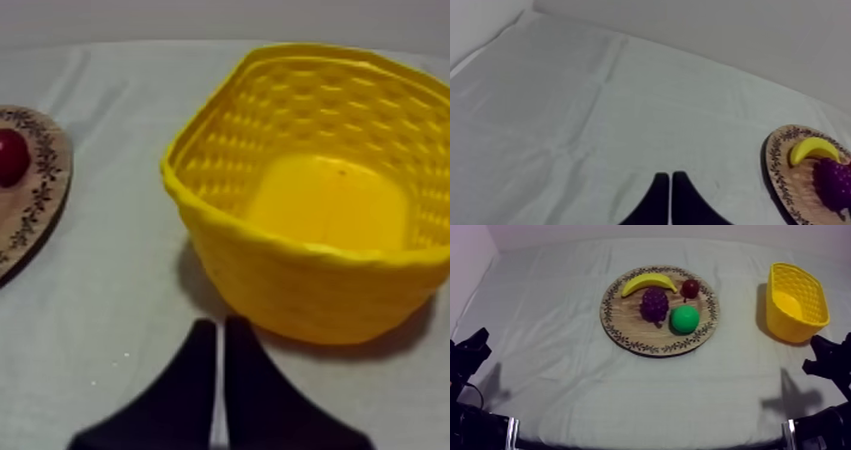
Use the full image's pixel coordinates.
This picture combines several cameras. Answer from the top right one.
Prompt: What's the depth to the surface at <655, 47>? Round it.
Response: around 0.65 meters

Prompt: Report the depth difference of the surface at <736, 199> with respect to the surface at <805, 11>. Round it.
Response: around -0.20 meters

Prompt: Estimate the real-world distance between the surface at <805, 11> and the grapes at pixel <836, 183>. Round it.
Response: around 0.41 meters

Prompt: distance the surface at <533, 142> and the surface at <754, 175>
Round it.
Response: around 0.32 meters

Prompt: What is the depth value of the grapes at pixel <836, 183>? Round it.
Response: around 0.34 meters

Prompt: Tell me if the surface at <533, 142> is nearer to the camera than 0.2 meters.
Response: no

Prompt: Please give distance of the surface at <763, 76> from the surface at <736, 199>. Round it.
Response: around 0.41 meters

